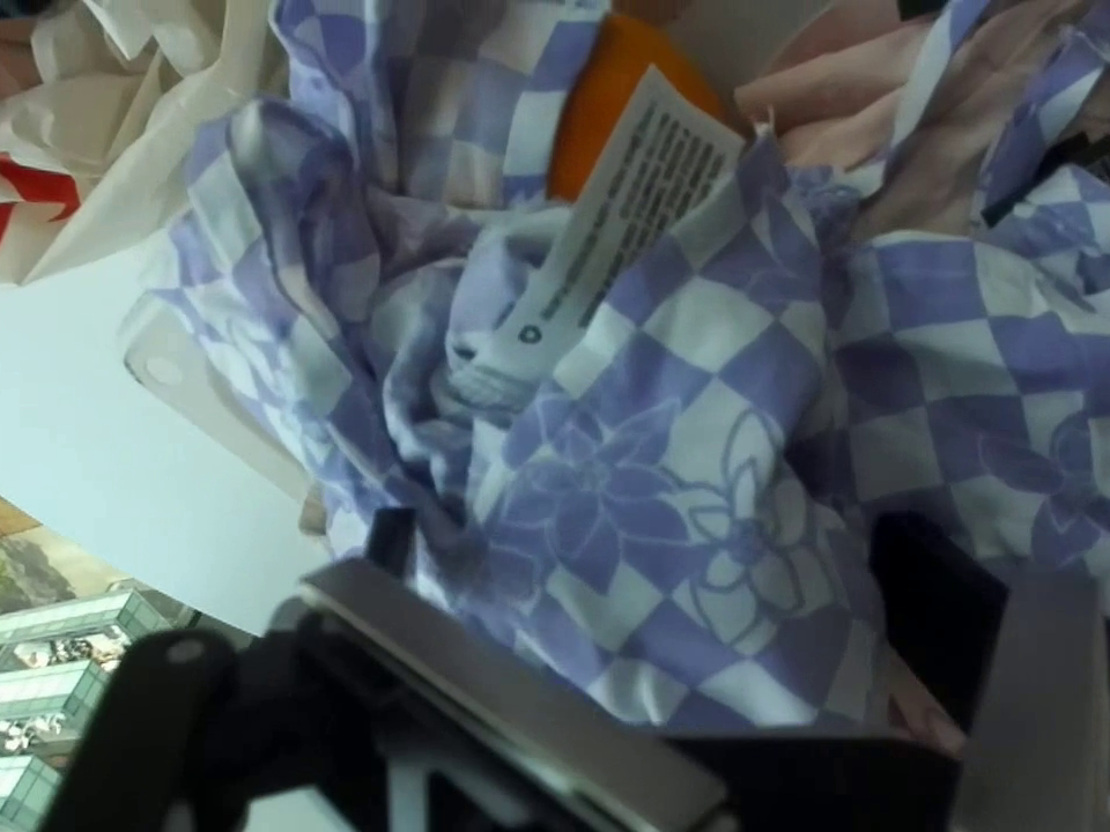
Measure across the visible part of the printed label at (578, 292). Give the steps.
Physical span ≈ 5.7 cm
Endpoints: (505, 408), (696, 108)
Span in pixels = √((696 - 505)² + (408 - 108)²) = 356 px
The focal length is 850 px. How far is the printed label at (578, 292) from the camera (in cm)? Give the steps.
Distance = focal length · physical span / span in pixels = 850 · 5.7 / 356 = 13.6 cm
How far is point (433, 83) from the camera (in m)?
0.157
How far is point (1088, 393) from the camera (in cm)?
13.6
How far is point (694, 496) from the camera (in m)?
0.124
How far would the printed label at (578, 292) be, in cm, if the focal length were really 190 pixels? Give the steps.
Distance = focal length · physical span / span in pixels = 190 · 5.7 / 356 = 3.0 cm
